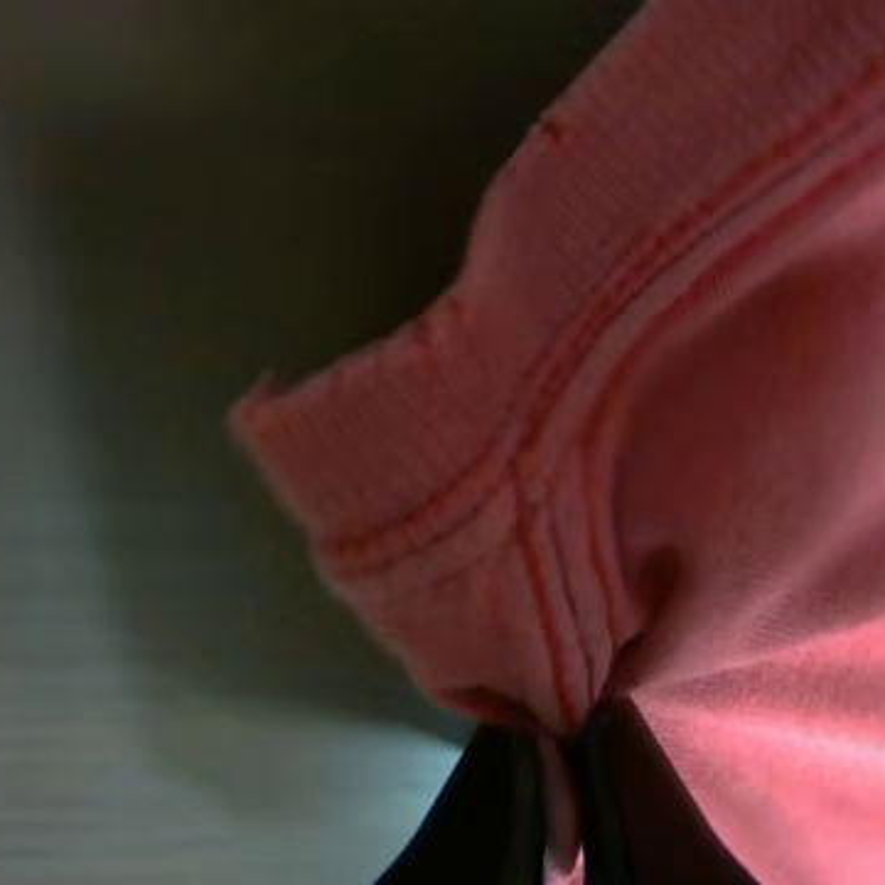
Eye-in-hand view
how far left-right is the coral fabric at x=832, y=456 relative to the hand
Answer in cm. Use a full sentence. Compared with the fingertips, the coral fabric at x=832, y=456 sits off to the side by 3.1 cm to the right.
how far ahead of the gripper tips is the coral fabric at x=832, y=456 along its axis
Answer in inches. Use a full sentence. To be level with the coral fabric at x=832, y=456, the gripper must still advance 0.3 in.
